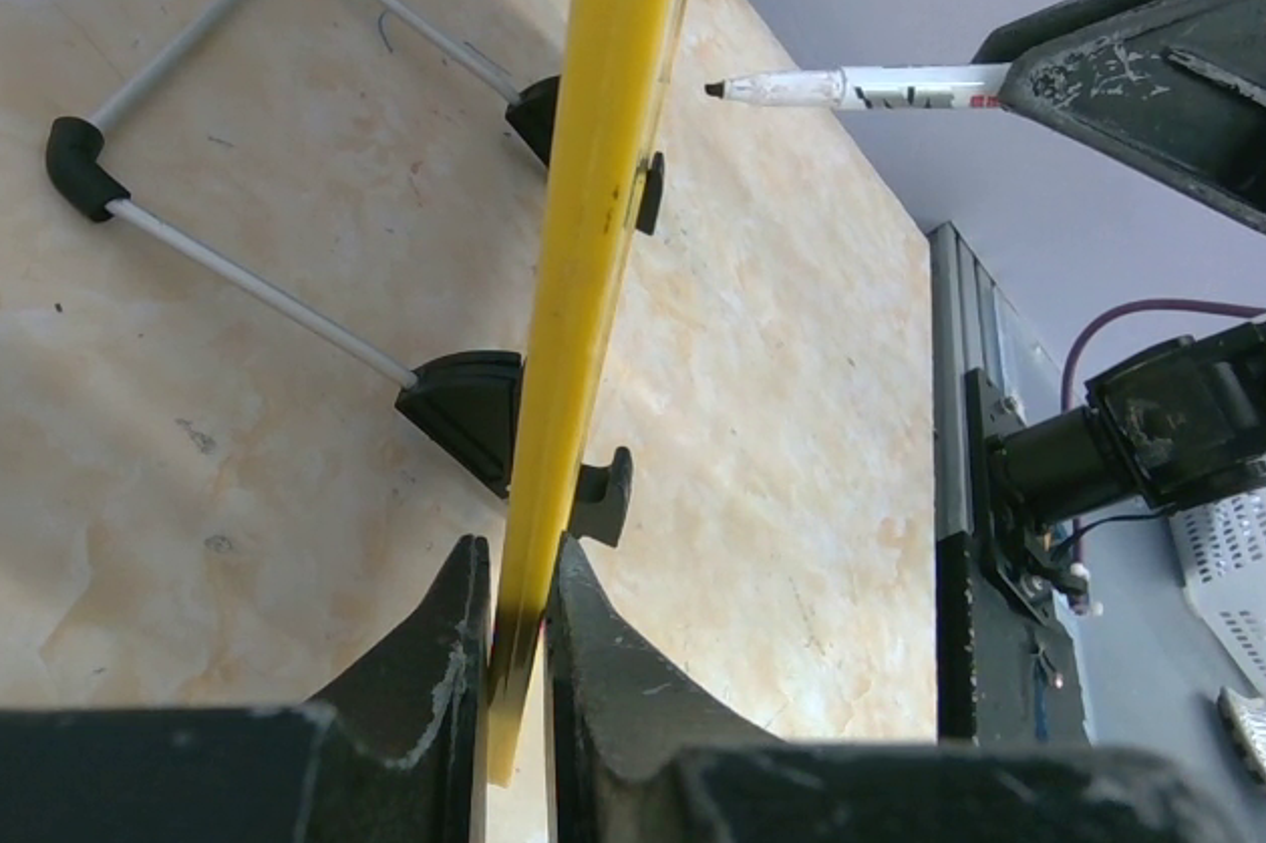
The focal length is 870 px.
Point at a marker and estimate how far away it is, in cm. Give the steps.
Pixel: (850, 87)
Opposite edges: (705, 90), (1001, 86)
Span in pixels = sqrt((1001 - 705)^2 + (90 - 86)^2) = 296 px
Actual span: about 7.1 cm
Distance from the camera = focal length * actual span / span in pixels = 870 * 7.1 / 296 = 20.9 cm
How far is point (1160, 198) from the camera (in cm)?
71.0
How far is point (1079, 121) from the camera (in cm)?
21.1
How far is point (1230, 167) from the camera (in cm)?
21.6
